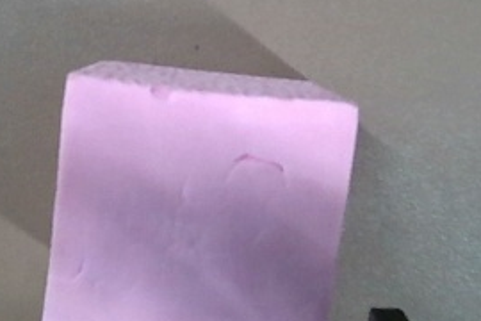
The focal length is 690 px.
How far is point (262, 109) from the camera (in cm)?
13.9
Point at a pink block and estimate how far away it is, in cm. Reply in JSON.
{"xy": [205, 181], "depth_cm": 13.9}
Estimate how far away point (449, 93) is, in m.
0.20
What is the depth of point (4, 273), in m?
0.20
